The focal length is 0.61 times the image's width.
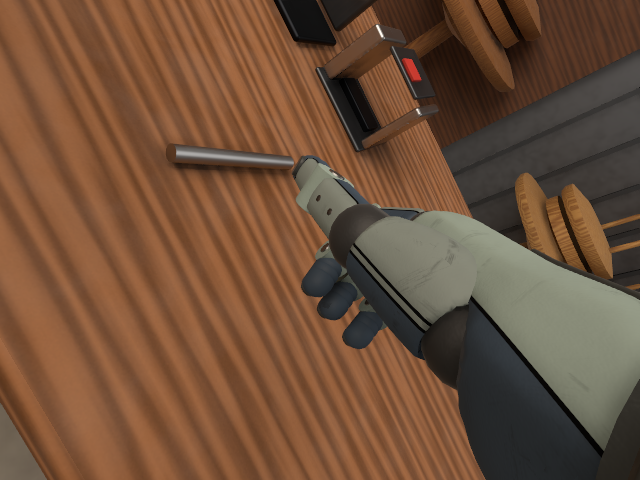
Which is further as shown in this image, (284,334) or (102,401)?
(284,334)

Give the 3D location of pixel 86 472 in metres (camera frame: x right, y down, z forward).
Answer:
(-0.135, 0.134, 0.229)

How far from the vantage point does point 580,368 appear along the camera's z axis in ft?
0.183

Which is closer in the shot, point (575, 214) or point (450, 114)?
point (575, 214)

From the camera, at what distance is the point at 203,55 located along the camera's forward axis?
421 mm

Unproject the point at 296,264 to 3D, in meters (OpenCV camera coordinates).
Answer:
(-0.025, 0.026, 0.421)

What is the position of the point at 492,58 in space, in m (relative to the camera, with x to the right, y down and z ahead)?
(0.908, -0.955, 2.093)

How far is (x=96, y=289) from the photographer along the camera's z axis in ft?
0.869

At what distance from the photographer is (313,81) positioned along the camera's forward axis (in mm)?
580

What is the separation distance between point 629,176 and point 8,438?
314.1cm

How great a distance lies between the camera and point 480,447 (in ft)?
0.215

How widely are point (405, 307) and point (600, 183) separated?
3064 mm

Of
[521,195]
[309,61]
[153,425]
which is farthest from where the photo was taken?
[521,195]

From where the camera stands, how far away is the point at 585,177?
101.54 inches

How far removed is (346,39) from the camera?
28.50 inches

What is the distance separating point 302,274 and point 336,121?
10.85 inches

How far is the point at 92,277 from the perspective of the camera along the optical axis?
0.871 feet

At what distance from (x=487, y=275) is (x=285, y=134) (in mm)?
434

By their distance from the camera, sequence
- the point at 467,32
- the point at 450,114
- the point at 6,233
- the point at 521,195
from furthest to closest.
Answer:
the point at 450,114
the point at 521,195
the point at 467,32
the point at 6,233

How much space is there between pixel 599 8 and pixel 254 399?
287.3cm

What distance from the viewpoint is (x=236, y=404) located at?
12.36 inches

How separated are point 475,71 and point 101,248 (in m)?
2.868
